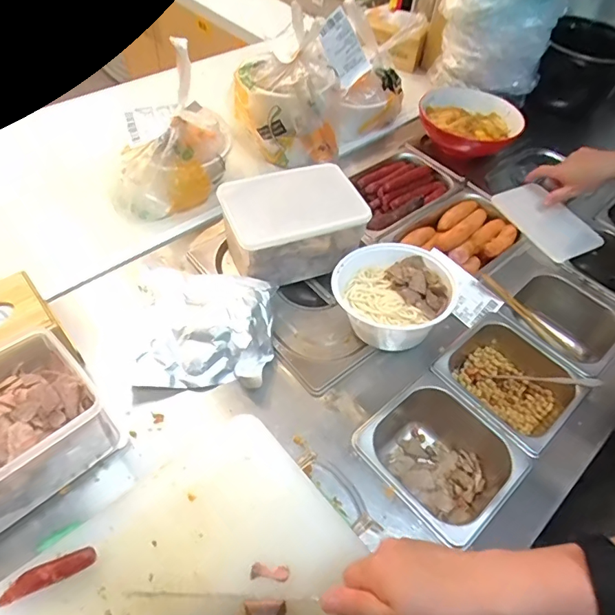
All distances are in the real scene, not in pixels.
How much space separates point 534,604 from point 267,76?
80.8 cm

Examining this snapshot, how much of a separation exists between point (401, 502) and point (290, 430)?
0.512ft

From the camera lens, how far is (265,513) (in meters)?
0.494

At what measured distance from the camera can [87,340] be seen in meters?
0.643

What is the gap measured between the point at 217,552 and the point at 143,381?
0.757 feet

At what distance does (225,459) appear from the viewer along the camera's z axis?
52.6 cm

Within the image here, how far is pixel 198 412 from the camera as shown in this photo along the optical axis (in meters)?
0.589

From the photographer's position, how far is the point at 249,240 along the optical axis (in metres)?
0.651

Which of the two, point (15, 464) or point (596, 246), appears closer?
point (15, 464)

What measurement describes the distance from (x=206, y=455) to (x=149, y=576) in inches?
4.95

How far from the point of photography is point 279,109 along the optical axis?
0.799m

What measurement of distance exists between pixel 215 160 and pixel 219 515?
0.539 m

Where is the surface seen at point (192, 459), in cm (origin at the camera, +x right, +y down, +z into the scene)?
(-12.9, 17.1, 53.2)

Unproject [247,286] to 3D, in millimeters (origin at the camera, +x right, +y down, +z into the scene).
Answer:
(-85, -30, 672)

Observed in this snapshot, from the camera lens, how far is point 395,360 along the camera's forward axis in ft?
2.215

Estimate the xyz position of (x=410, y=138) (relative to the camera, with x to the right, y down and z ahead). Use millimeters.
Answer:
(231, -379, 1057)

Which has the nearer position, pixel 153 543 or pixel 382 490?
pixel 153 543

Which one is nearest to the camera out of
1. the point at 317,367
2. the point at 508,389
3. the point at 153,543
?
the point at 153,543

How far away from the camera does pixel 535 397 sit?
694mm

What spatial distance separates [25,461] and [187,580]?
0.624ft

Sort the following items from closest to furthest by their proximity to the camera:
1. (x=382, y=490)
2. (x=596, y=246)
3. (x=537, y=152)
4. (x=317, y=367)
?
1. (x=382, y=490)
2. (x=317, y=367)
3. (x=596, y=246)
4. (x=537, y=152)

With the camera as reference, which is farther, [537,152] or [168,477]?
[537,152]

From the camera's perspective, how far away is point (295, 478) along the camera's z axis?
521 mm
